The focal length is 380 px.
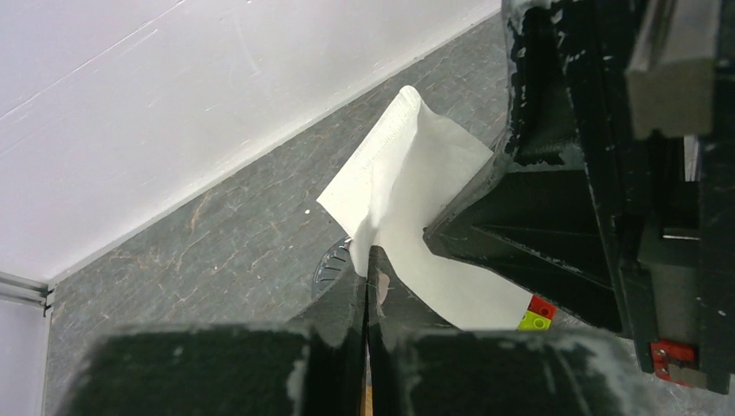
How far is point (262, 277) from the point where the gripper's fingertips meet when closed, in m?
0.40

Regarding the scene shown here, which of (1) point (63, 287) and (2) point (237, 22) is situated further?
(1) point (63, 287)

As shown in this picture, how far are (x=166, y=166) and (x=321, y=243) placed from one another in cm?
30.1

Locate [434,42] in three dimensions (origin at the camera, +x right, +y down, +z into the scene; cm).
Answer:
(10.0, -27.1, 60.8)

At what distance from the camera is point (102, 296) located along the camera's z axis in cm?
59.2

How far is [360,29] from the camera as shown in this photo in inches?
21.97

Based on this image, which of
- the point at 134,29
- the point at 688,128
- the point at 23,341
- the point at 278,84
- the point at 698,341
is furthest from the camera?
the point at 23,341

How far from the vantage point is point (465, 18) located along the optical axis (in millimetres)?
602

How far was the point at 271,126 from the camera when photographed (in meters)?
0.62

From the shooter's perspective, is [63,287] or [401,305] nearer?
[401,305]

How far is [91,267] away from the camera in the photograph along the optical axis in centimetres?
63.2

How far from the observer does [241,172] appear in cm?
61.8

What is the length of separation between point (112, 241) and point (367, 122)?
0.49 m

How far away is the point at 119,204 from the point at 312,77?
1.251 feet

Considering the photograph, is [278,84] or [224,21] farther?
[278,84]

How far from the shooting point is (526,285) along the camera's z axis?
13.0cm

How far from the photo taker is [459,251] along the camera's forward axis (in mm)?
147

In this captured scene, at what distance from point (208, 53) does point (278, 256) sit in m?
0.29

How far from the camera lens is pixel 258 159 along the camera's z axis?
617mm

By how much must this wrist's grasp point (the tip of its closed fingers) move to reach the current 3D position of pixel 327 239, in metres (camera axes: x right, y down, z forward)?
(-0.060, 0.022, 0.354)

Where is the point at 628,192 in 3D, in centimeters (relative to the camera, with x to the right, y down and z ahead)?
(4.8, -0.3, 6.9)

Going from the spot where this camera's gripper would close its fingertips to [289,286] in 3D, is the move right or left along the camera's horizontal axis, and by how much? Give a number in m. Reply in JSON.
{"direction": "left", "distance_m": 0.107}

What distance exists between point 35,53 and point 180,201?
27.2 centimetres

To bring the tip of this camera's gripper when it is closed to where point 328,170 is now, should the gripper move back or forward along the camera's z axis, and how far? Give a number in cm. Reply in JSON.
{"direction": "forward", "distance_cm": 40.8}

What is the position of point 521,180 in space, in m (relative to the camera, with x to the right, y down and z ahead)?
(0.042, -0.008, 0.105)

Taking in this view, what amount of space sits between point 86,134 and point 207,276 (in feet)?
0.84

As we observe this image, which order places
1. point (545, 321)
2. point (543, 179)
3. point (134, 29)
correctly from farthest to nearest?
point (134, 29), point (545, 321), point (543, 179)
